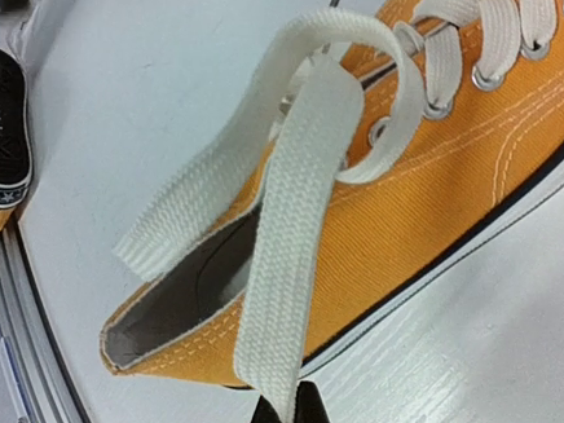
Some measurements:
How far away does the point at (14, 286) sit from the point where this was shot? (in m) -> 0.357 m
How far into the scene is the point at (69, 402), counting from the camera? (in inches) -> 11.2 in
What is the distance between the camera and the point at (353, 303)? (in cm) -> 13.3 cm
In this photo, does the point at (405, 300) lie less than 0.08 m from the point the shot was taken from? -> No
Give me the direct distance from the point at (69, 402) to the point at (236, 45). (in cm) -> 27.2 cm
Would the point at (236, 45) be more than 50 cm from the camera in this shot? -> No
